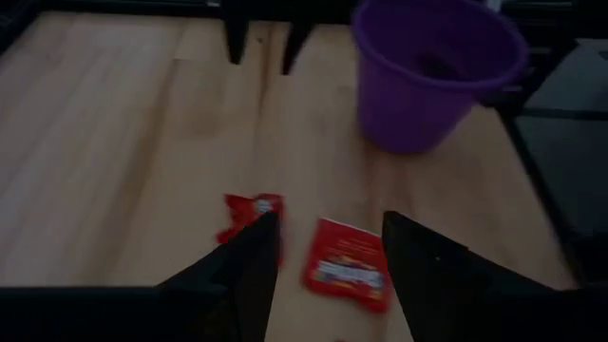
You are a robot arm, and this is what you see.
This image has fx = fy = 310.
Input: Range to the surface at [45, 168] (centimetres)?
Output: 34.2 cm.
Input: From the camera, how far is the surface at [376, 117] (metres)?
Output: 0.337 m.
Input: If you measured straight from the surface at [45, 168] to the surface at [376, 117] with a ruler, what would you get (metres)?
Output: 0.375 m.
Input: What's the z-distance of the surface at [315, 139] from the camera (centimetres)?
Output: 38.4 cm.
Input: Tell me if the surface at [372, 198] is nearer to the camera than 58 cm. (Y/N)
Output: Y.
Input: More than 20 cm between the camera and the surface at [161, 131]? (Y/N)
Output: Y.
